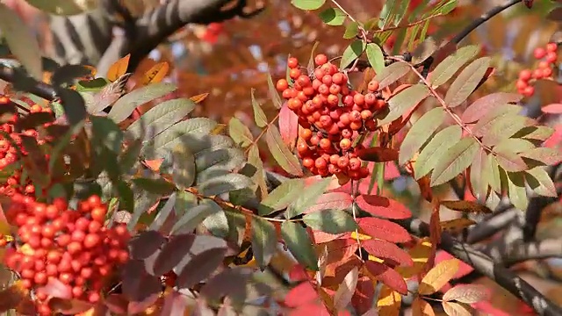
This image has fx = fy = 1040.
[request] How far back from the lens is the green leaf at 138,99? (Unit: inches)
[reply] 30.4 inches
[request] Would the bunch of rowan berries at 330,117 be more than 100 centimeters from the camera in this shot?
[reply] nope
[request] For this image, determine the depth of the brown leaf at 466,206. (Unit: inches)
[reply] 37.0 inches
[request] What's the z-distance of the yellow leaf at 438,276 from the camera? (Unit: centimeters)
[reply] 87.9 centimeters
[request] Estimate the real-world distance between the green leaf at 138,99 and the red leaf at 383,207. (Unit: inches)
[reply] 8.8 inches
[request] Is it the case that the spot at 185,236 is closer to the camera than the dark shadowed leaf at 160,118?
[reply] yep
